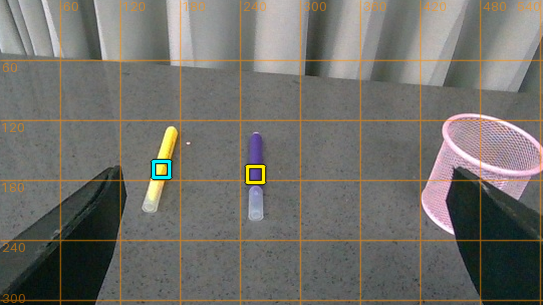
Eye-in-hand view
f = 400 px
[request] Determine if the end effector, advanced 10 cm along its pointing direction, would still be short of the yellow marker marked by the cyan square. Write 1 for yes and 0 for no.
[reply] 1
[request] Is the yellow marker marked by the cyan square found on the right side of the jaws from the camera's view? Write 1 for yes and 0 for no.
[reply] 0
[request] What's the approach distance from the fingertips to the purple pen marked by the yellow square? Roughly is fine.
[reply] 27 cm.
